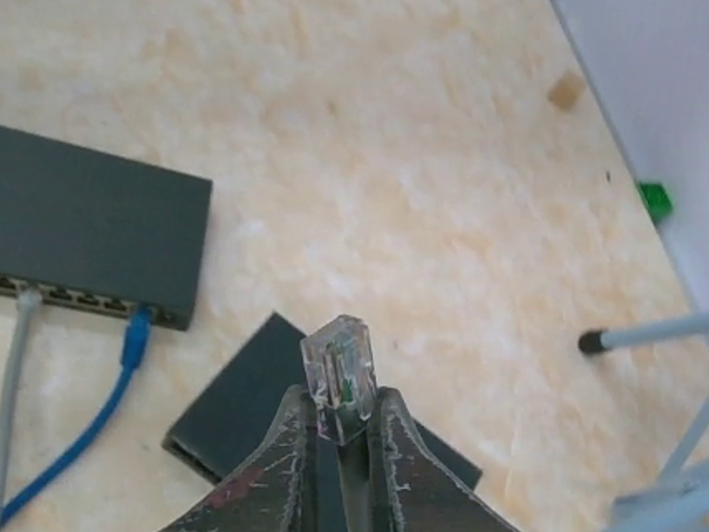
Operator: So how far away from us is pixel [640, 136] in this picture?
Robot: around 735 mm
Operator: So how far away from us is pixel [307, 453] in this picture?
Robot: around 108 mm
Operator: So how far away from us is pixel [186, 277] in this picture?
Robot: around 419 mm
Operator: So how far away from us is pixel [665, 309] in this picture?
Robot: around 608 mm
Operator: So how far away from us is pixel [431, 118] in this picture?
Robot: around 628 mm
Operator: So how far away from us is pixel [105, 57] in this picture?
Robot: around 524 mm
